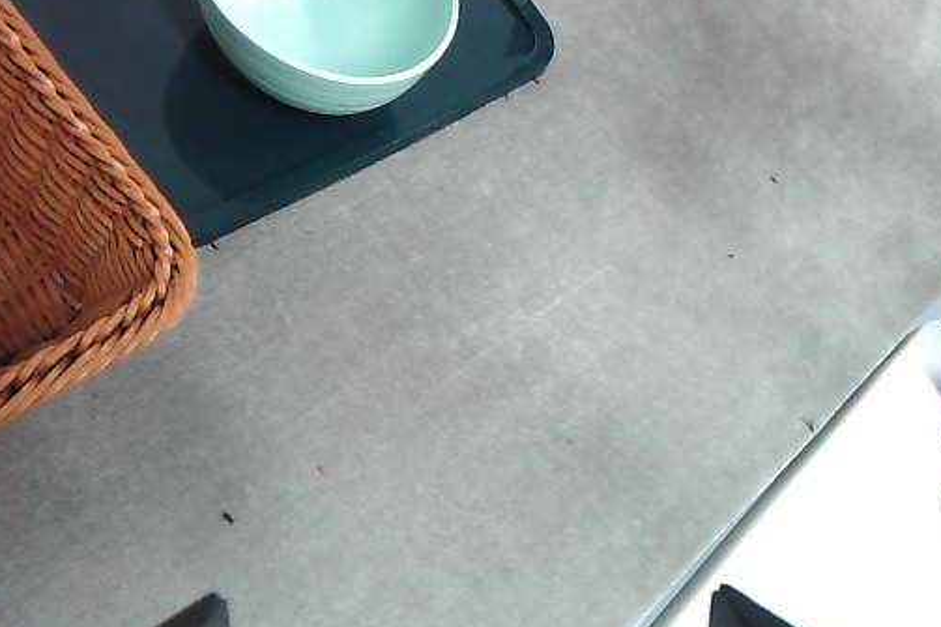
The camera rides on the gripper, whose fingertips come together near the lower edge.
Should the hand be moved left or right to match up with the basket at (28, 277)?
Left!
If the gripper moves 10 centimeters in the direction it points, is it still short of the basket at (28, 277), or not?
yes
